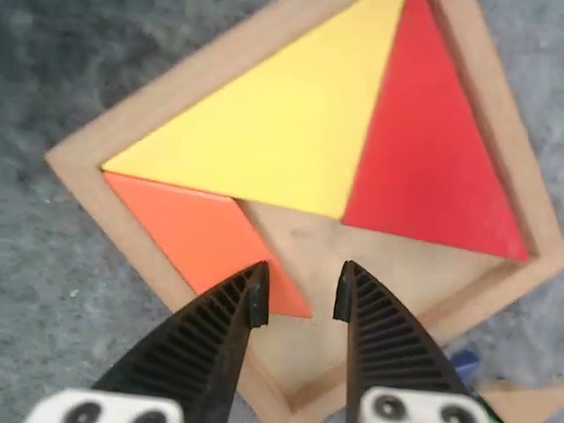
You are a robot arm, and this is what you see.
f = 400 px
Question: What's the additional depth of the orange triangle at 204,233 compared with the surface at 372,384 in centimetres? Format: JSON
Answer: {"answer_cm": 3.5}

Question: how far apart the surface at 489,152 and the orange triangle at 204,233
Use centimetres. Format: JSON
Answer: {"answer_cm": 9.2}

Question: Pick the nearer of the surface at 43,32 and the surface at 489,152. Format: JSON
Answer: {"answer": "surface at 43,32"}

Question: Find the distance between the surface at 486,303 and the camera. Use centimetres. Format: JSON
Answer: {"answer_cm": 14.0}

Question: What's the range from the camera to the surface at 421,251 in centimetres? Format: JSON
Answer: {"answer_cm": 13.8}

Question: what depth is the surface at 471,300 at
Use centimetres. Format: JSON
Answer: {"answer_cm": 13.9}

